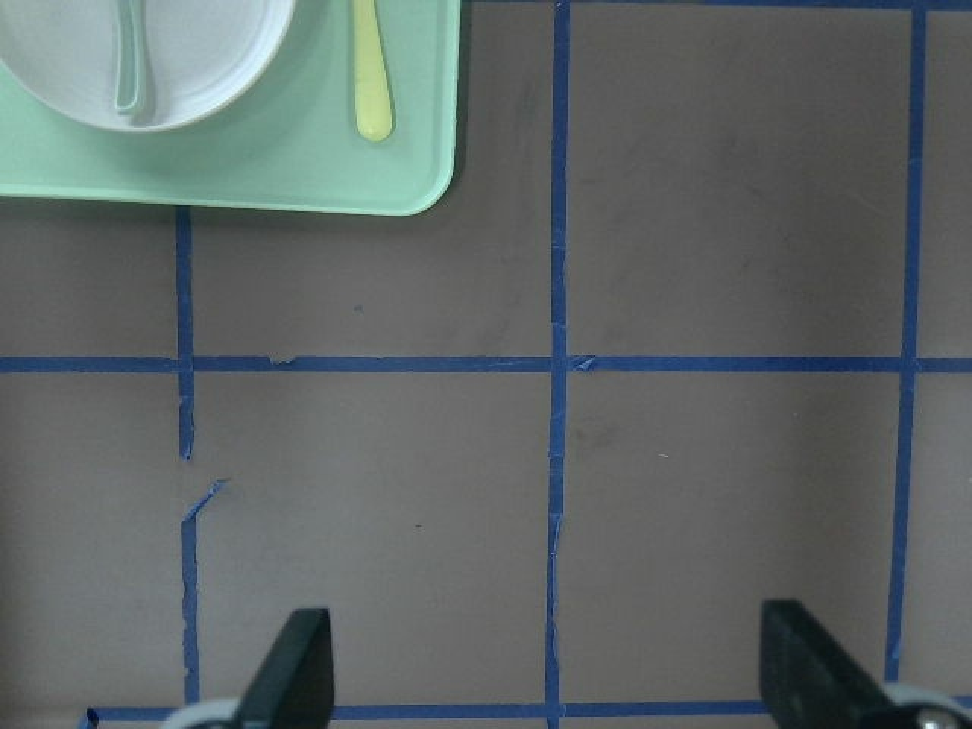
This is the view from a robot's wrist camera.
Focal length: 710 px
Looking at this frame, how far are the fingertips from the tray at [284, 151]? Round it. 38 centimetres
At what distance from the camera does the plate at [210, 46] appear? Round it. 44 centimetres
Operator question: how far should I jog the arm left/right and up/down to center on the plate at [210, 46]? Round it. Left: 19 centimetres; up: 23 centimetres
